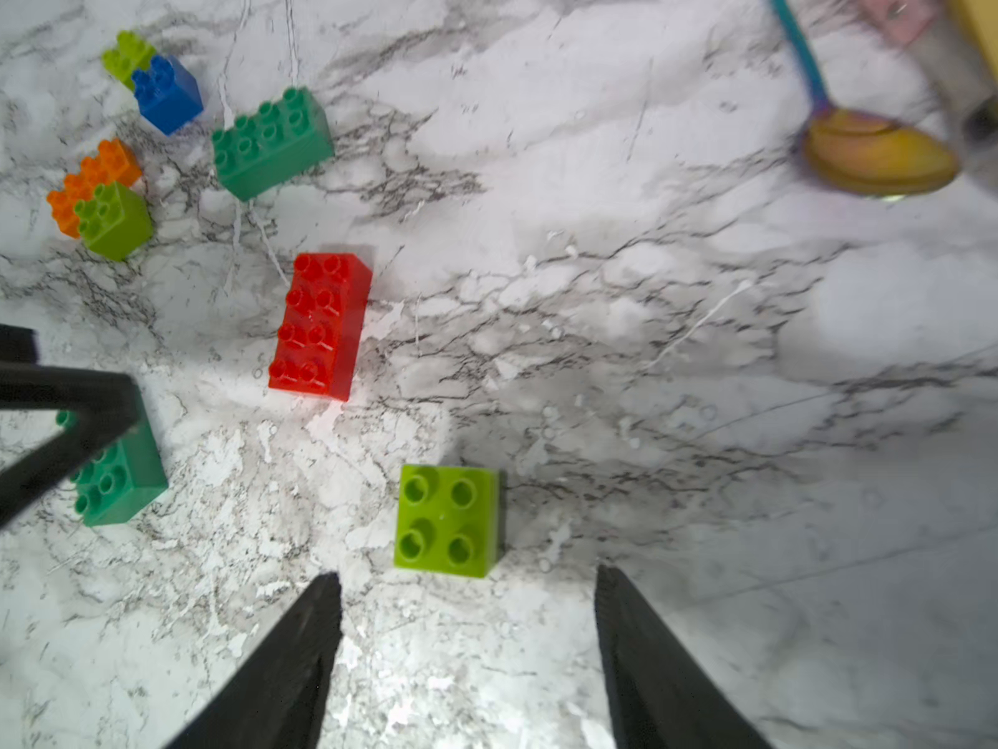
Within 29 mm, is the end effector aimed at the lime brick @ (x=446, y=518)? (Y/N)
Y

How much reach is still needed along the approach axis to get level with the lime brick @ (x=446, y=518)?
That'd be 0.04 m.

